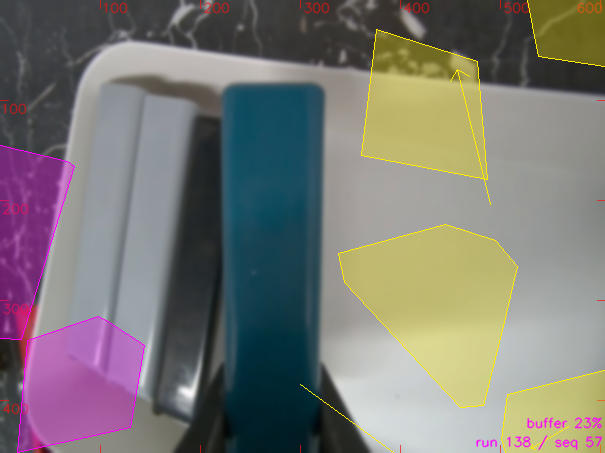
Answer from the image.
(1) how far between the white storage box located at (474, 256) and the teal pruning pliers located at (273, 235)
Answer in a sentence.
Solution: It comes to 0.114 m.
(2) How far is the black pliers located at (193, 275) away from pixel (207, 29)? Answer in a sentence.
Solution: They're about 0.138 m apart.
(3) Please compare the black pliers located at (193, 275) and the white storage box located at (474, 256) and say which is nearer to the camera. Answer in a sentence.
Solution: The black pliers are nearer the lens.
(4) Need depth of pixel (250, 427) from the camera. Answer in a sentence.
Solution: It's roughly 0.063 m from the lens.
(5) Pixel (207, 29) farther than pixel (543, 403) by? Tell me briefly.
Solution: by 0.021 m
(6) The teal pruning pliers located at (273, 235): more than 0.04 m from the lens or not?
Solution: yes
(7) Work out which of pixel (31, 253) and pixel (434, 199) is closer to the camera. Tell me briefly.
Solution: Pixel (434, 199), it seems.
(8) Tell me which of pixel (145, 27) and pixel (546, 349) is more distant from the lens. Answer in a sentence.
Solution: Pixel (145, 27), it's more distant.
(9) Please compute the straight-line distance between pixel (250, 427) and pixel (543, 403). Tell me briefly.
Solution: About 0.141 m apart.
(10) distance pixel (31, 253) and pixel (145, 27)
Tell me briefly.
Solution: Around 0.164 m, point to point.
